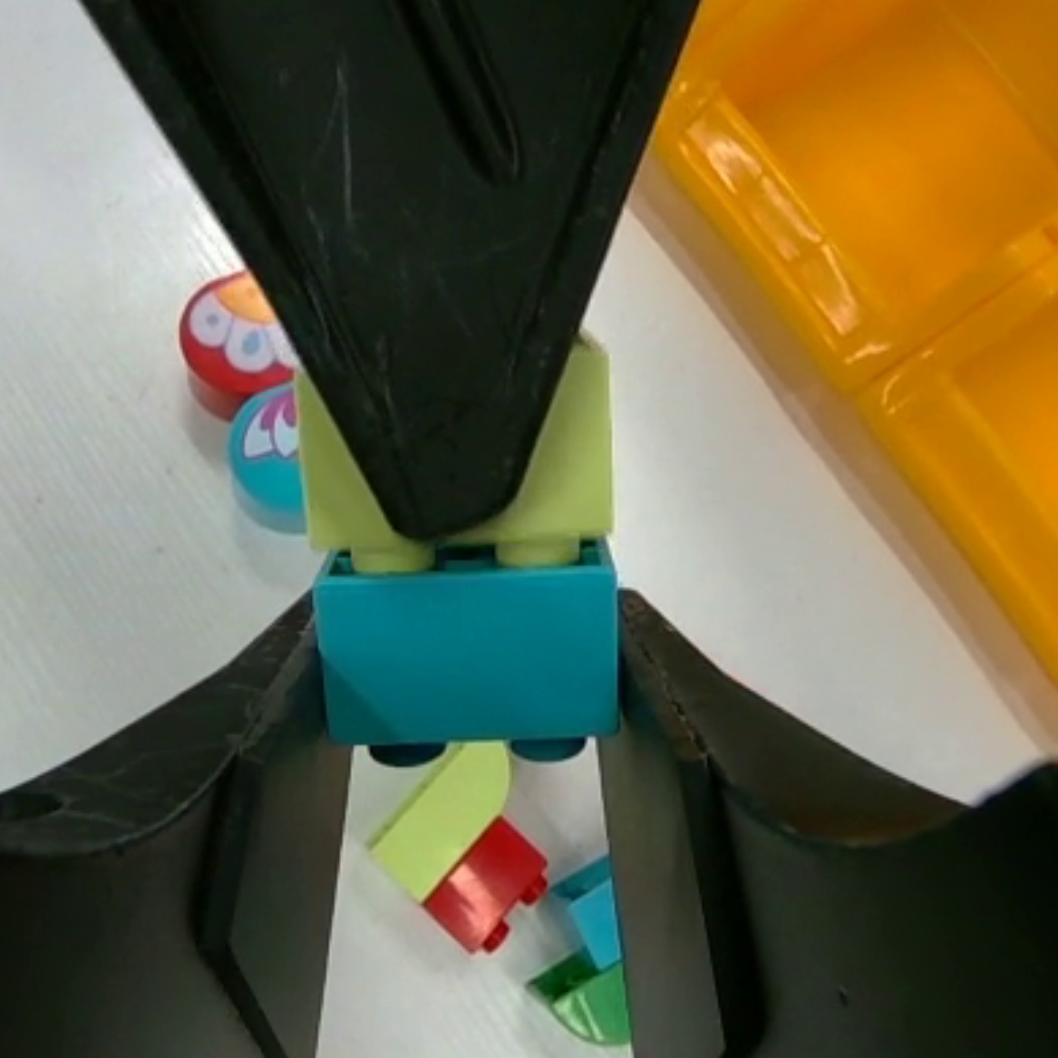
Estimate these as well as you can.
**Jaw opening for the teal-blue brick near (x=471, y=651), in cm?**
The width across the teal-blue brick near (x=471, y=651) works out to 2.1 cm.

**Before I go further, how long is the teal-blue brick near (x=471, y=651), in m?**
Taking its longest dimension, the teal-blue brick near (x=471, y=651) measures about 0.032 m.

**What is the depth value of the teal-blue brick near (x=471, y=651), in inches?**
The distance from the camera to the teal-blue brick near (x=471, y=651) is 4.5 in.

